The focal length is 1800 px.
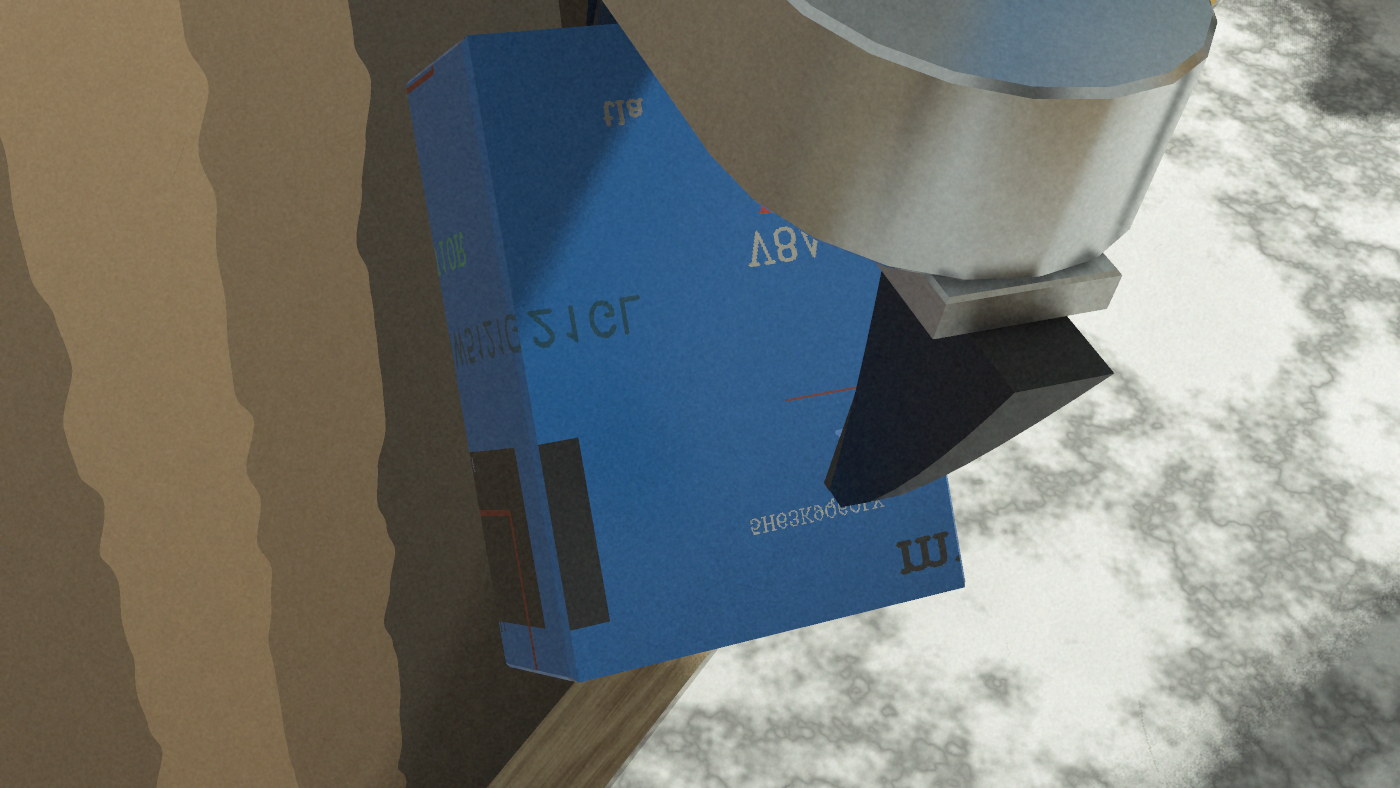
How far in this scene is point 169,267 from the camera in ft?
2.709

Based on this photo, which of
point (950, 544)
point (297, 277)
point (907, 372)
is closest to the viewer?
point (907, 372)

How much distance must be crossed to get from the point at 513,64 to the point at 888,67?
3.46 inches

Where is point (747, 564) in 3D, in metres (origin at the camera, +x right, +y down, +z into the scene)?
(0.007, 0.025, 0.263)

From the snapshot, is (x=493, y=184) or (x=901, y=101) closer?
(x=901, y=101)

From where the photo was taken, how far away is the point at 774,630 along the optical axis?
264mm

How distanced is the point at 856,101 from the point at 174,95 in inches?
25.51

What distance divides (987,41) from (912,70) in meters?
0.010

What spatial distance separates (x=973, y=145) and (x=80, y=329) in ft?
2.225

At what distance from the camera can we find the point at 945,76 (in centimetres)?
17.6

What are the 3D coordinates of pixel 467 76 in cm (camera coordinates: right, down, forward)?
(-3.2, -4.4, 25.0)

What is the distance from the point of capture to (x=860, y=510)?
271 millimetres

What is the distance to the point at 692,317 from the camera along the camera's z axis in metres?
0.261

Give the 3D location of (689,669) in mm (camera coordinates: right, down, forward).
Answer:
(-10, 252, 1648)

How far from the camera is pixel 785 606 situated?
0.265m

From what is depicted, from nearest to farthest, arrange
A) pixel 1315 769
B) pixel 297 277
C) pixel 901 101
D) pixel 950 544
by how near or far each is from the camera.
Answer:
pixel 901 101 < pixel 950 544 < pixel 1315 769 < pixel 297 277

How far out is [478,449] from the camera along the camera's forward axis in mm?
271

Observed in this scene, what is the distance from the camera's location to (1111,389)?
619mm

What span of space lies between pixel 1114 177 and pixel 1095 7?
0.018 metres

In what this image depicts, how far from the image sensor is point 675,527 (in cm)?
25.8

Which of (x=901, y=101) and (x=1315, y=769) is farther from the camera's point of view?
(x=1315, y=769)

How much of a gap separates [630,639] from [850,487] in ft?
0.137

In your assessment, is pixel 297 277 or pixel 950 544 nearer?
pixel 950 544
